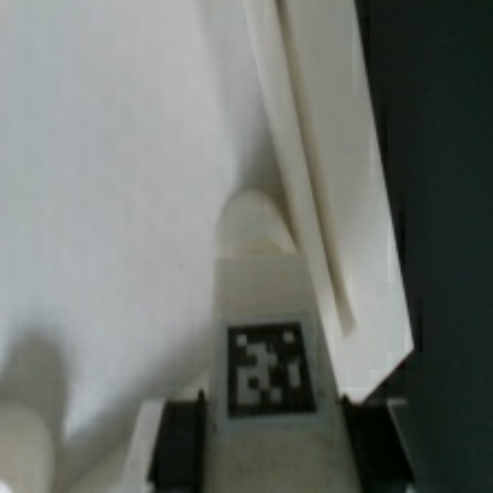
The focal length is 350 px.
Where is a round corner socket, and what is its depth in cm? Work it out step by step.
Location: (260, 216)
Edges: (219, 225), (283, 222)
Size in pixels = √((283 − 219)² + (225 − 222)²) = 64 px
Actual size ≈ 2.6 cm
Depth = focal length × actual size / size in pixels = 350 × 2.6 / 64 = 14.2 cm
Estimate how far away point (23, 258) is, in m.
0.135
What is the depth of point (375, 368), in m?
0.142
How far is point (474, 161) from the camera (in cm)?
16.2
